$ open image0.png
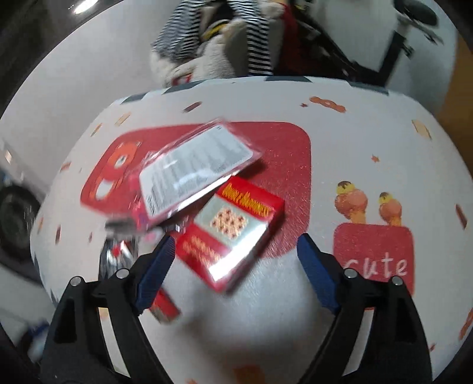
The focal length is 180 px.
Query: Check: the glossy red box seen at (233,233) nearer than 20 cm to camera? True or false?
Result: True
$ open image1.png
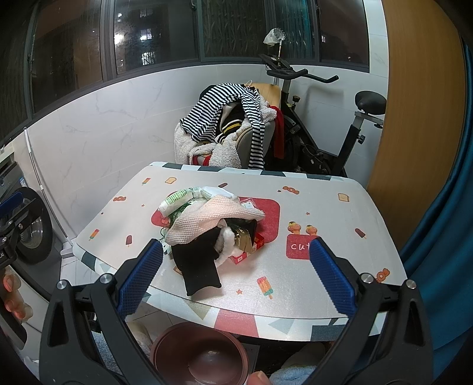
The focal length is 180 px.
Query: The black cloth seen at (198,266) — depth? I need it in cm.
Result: 34.0 cm
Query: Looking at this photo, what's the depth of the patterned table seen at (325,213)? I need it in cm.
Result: 49.6 cm
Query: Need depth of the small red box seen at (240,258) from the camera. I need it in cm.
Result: 38.6 cm
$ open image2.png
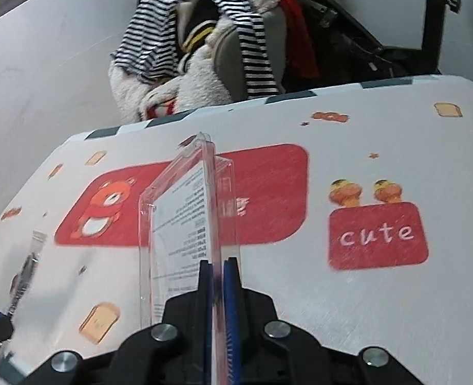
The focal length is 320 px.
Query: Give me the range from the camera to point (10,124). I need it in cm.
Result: 97.1 cm
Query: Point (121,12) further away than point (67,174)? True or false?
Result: True
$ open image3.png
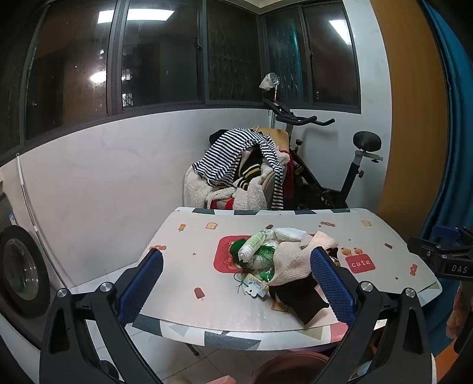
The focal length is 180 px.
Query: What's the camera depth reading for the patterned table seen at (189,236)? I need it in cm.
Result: 63.3 cm
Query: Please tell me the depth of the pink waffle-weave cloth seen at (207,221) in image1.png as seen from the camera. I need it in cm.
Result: 31.4 cm
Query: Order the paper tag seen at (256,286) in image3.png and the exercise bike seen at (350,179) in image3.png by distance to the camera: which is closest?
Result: The paper tag
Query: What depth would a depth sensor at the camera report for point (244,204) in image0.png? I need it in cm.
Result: 14.7 cm
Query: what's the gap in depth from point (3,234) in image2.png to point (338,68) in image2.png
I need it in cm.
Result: 56.3 cm
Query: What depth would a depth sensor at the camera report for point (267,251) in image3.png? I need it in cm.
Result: 45.9 cm
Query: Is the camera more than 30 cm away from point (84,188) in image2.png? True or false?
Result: True
